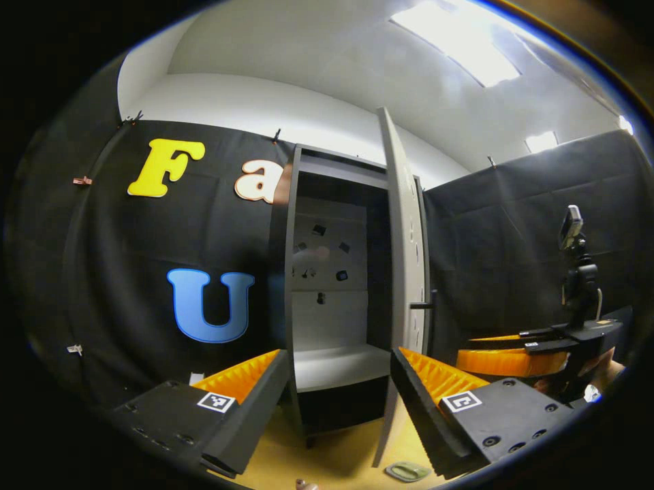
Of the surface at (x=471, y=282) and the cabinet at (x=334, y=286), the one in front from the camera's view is the cabinet at (x=334, y=286).
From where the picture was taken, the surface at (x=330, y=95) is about 1.544 meters away.
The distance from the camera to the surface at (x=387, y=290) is 0.698 meters.
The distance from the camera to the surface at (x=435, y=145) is 2.137 meters.
